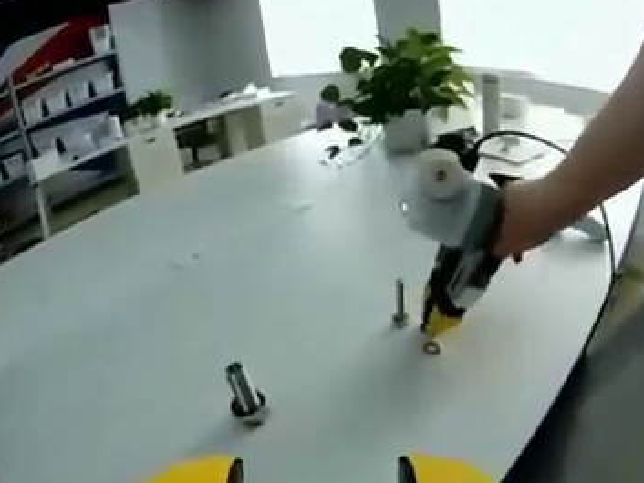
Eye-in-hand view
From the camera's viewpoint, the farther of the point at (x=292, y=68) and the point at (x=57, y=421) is the point at (x=292, y=68).
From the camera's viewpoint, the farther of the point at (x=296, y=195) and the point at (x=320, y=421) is the point at (x=296, y=195).
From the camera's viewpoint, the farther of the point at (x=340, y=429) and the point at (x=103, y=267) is the point at (x=103, y=267).
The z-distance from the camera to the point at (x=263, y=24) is 413.2 cm.
